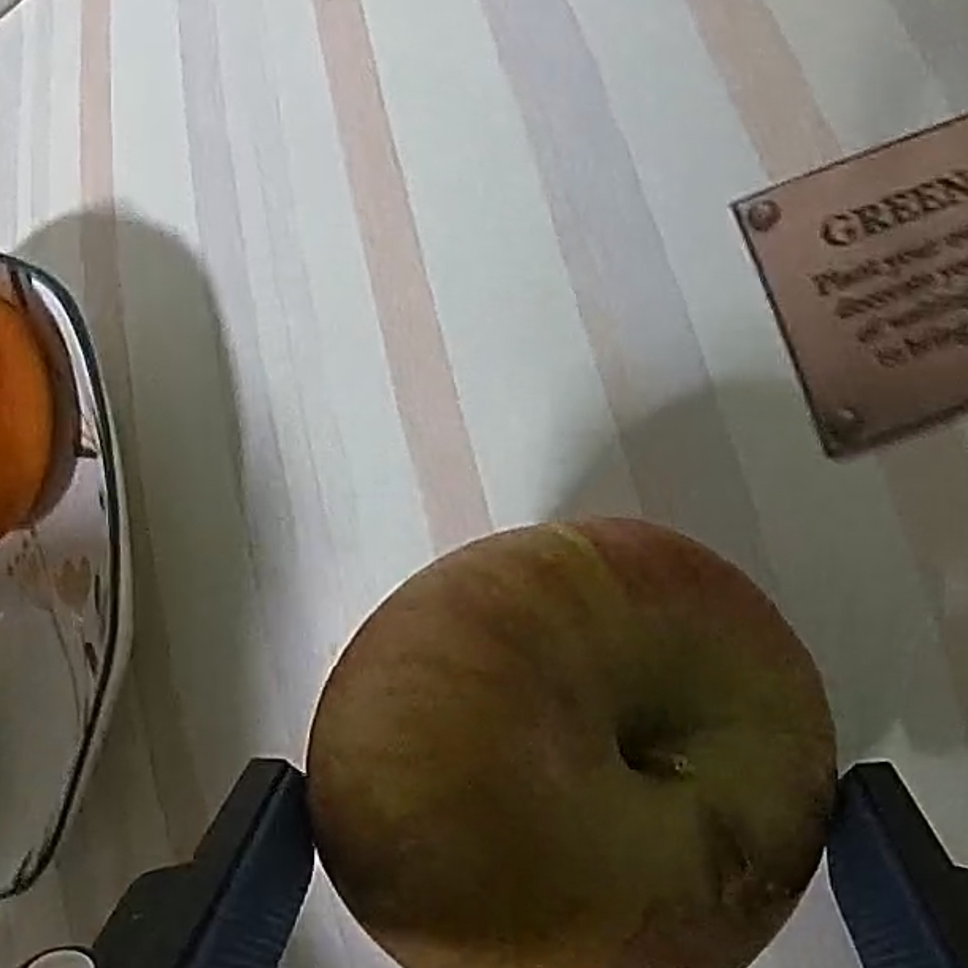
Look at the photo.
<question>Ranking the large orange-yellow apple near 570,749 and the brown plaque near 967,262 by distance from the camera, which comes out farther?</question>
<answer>the brown plaque</answer>
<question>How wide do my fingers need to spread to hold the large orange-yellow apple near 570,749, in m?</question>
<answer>~0.062 m</answer>
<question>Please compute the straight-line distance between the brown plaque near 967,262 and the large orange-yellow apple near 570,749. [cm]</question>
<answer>~10.0 cm</answer>
